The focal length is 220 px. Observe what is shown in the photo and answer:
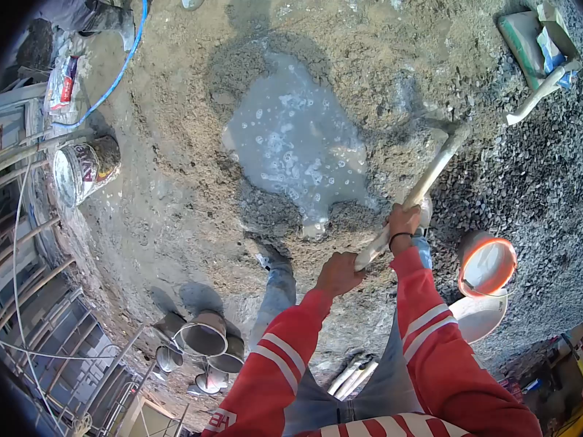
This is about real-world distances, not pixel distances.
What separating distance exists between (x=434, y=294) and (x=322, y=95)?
671 millimetres

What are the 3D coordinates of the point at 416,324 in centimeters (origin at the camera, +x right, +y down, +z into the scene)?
(21.7, 18.9, 31.6)

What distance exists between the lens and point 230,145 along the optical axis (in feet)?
2.58

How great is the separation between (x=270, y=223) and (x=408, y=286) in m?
0.55

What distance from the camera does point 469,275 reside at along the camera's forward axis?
666 millimetres

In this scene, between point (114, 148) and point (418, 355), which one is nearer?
point (418, 355)

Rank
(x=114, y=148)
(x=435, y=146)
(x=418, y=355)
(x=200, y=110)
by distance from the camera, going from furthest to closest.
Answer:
(x=114, y=148), (x=200, y=110), (x=435, y=146), (x=418, y=355)

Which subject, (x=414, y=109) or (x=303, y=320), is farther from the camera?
(x=414, y=109)

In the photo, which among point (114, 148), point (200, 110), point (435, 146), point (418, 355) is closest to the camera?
point (418, 355)

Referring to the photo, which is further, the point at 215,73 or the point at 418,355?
the point at 215,73

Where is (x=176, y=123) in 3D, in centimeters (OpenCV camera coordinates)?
(-52.8, -42.9, 85.3)

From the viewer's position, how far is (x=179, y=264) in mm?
1189

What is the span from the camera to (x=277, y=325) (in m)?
0.37

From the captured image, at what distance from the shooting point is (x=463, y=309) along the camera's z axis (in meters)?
0.94

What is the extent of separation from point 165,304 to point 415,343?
5.411ft

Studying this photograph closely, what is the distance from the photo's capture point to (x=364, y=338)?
1.23 metres

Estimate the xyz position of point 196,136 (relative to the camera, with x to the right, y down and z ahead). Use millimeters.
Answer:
(-354, -300, 736)

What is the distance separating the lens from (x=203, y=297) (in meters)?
1.28

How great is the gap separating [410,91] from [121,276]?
2.34 metres

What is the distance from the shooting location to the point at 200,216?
40.37 inches

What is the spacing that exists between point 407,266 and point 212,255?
39.08 inches

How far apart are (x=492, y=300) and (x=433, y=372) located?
1.06 meters

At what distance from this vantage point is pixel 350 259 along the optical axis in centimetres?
48.2
